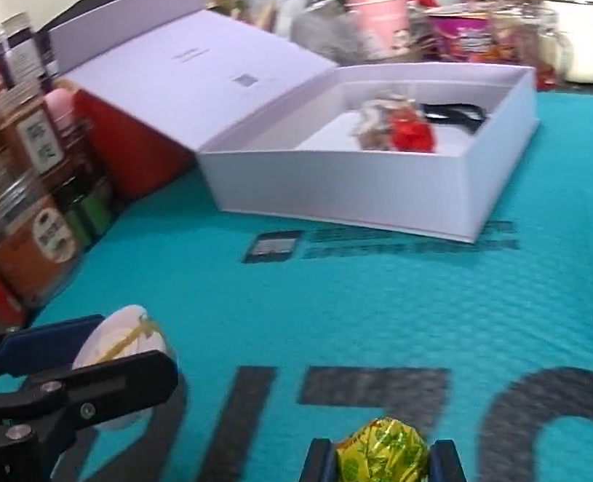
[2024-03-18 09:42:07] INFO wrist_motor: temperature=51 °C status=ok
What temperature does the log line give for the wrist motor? The log line gives a wrist motor temperature of 51 °C.
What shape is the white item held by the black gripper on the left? It looks rounded, roughly like an oval.
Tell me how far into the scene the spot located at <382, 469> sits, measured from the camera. Relative to the camera, the spot located at <382, 469> sits at a depth of 98 mm.
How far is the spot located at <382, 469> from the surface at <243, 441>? The vector from the spot located at <382, 469> to the surface at <243, 441> has a length of 107 mm.
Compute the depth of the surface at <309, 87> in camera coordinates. The surface at <309, 87> appears at a camera distance of 460 mm.
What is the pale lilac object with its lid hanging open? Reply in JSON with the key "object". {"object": "box"}
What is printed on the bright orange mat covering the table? The mat is teal, with dark grey markings.
